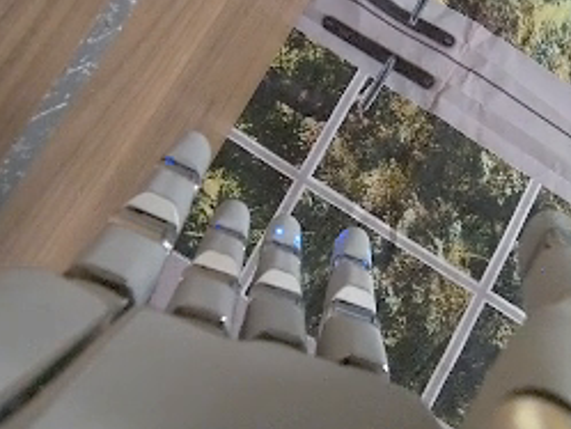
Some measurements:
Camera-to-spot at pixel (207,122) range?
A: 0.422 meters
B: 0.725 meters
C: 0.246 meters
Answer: A: 0.422 meters
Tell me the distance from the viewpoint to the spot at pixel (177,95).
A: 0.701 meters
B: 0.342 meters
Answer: B: 0.342 meters
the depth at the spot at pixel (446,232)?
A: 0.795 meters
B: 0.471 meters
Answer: B: 0.471 meters
